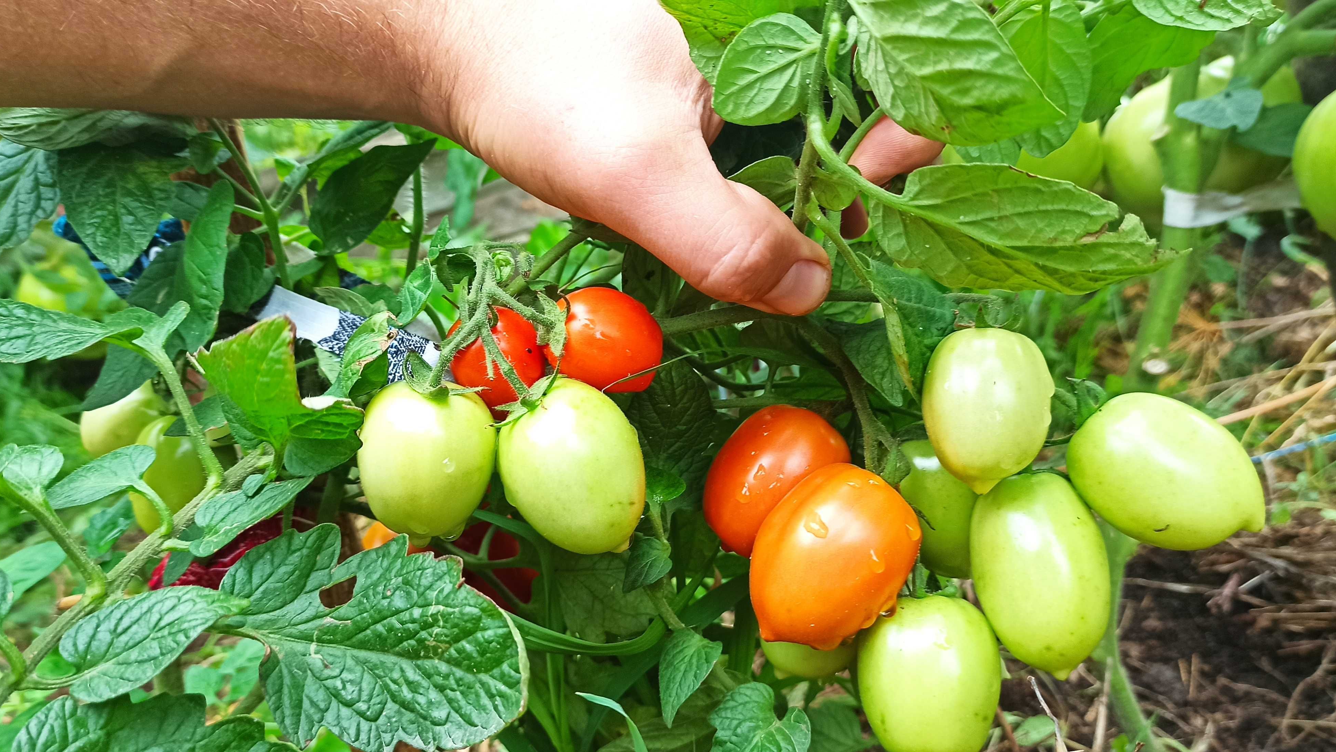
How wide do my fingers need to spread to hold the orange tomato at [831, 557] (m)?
0.044
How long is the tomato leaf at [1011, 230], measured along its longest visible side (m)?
0.078
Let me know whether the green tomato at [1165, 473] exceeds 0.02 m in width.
yep
